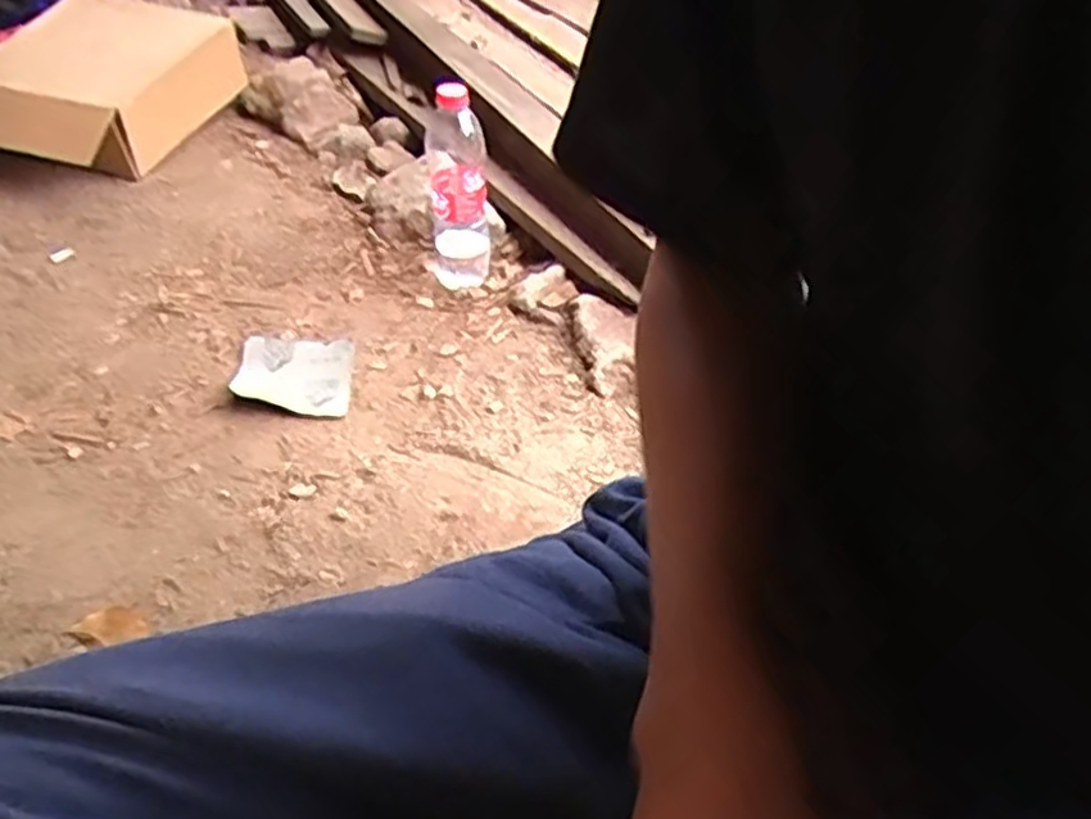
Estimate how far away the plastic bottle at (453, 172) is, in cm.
95.4
